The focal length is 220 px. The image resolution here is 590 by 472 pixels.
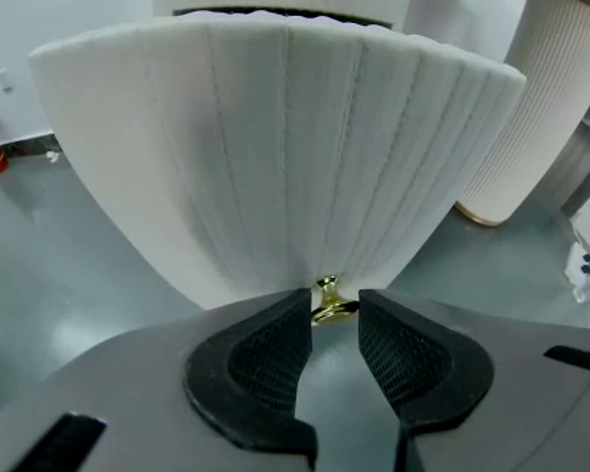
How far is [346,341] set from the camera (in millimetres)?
448

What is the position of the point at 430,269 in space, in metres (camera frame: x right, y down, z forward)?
(0.363, 0.107, 0.534)

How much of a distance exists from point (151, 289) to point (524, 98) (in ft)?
3.37

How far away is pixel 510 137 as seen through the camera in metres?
0.37

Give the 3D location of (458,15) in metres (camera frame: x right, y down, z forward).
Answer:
(0.523, -0.705, 0.353)

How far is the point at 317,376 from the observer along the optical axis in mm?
424

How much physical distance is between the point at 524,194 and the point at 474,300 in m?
0.37

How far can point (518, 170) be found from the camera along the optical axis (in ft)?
1.32

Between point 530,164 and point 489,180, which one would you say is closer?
point 530,164

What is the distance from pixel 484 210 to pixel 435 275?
29.2 cm

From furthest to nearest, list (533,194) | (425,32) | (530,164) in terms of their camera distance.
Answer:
(533,194)
(425,32)
(530,164)

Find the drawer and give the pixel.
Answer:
(282, 148)

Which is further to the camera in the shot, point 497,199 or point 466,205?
point 466,205

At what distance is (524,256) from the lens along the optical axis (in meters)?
0.52

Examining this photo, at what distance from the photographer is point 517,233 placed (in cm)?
56.4

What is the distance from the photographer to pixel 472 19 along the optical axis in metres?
0.35

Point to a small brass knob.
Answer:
[327, 302]

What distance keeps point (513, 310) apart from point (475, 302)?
0.449 feet

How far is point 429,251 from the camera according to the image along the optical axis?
0.56m
